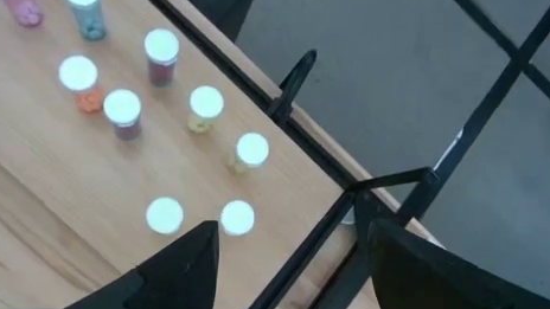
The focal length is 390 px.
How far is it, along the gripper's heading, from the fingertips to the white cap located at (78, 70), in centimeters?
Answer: 19.1 cm
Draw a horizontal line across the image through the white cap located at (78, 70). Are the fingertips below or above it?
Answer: below
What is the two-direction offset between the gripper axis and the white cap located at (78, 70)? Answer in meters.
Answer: 0.142 m to the left and 0.026 m up
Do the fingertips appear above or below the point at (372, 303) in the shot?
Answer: above
